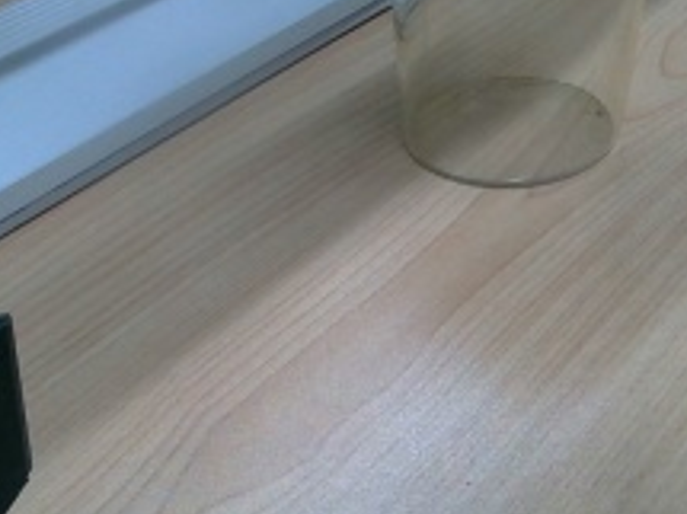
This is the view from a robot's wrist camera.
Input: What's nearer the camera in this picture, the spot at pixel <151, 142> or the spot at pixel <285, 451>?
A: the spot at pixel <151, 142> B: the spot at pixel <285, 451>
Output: B
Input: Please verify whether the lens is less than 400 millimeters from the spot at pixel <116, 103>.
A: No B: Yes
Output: B
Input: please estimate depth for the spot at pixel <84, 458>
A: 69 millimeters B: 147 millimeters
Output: B
